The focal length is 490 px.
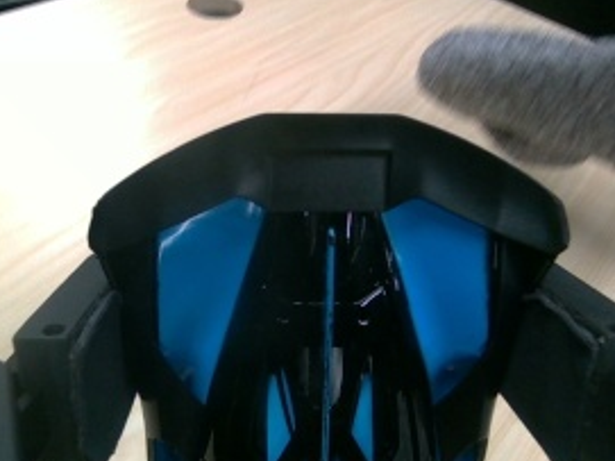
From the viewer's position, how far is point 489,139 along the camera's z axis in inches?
14.24

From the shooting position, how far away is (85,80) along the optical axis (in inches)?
13.25

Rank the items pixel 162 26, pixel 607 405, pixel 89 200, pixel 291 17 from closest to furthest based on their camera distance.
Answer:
1. pixel 607 405
2. pixel 89 200
3. pixel 162 26
4. pixel 291 17

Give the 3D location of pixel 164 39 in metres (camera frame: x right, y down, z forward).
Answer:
(-0.114, -0.152, 0.386)

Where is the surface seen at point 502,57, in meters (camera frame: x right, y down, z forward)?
(0.088, -0.079, 0.235)

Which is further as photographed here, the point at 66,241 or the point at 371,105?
the point at 371,105

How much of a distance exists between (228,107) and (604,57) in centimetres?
21.7

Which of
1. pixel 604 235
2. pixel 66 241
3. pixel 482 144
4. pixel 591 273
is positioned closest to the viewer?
pixel 66 241

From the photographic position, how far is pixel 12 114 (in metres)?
0.302

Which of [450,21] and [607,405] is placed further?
[450,21]

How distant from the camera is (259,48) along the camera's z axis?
15.62 inches

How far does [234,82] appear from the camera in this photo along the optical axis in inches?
14.20

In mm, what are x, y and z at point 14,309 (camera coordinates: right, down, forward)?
(-136, 37, 216)

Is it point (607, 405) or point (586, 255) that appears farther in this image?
point (586, 255)

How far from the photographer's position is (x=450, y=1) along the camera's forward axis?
507 millimetres

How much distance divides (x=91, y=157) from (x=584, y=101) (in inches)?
10.20

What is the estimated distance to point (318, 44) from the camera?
41.5cm

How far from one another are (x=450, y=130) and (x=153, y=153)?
0.684 feet

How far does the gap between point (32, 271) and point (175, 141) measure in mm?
121

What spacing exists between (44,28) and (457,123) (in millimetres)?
326

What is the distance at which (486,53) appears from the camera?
23.7 centimetres

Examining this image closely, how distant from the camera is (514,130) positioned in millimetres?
250

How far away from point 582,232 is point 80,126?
0.318 meters
